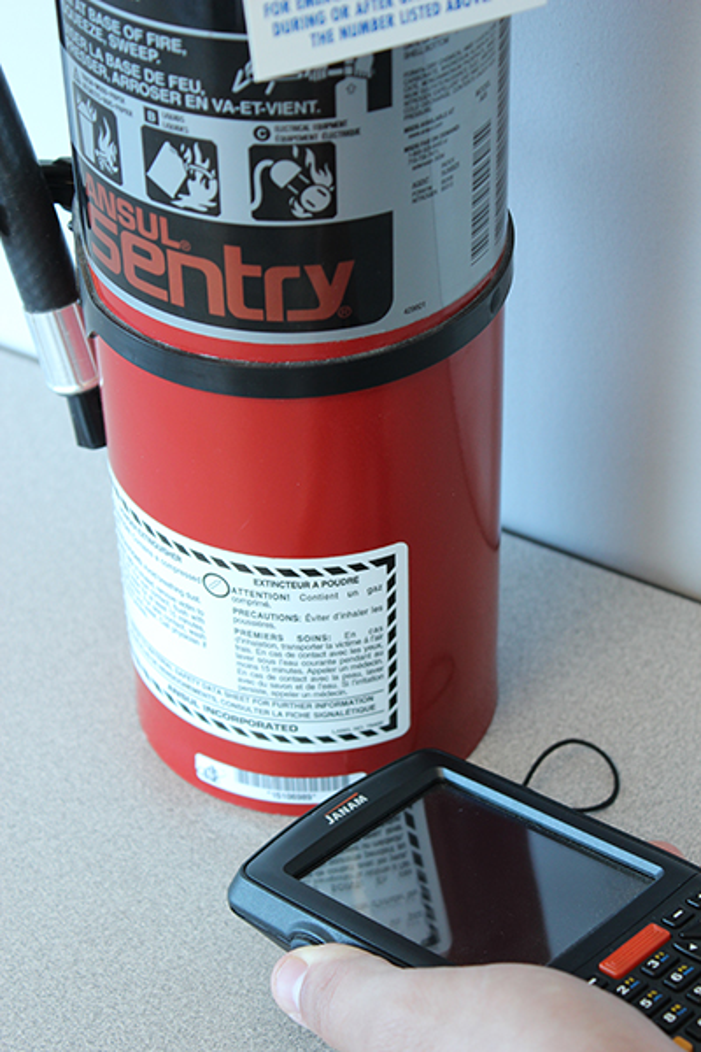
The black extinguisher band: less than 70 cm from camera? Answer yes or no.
yes

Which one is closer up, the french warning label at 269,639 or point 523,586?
french warning label at 269,639

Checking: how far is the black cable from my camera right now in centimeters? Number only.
58.6

